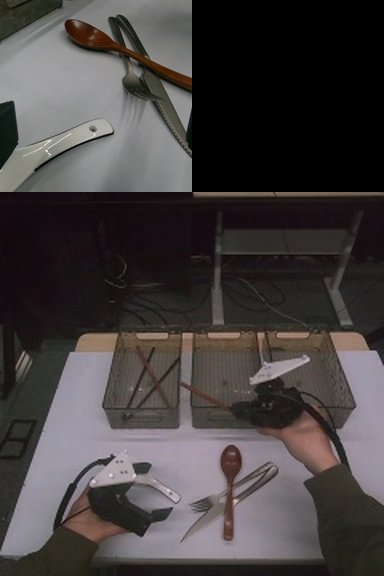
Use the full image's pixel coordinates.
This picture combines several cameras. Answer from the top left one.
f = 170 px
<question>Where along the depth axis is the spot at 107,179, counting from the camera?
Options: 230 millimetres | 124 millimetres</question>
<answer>124 millimetres</answer>
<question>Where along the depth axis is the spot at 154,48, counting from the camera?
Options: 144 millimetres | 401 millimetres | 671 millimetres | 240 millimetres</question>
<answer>240 millimetres</answer>
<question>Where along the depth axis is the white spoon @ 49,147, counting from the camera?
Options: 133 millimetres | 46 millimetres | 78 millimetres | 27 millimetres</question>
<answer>133 millimetres</answer>
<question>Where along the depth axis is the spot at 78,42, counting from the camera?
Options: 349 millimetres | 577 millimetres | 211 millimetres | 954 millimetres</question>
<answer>211 millimetres</answer>
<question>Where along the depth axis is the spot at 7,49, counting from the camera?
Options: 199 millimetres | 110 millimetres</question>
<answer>199 millimetres</answer>
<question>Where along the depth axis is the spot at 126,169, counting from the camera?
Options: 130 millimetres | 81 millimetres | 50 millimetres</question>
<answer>130 millimetres</answer>
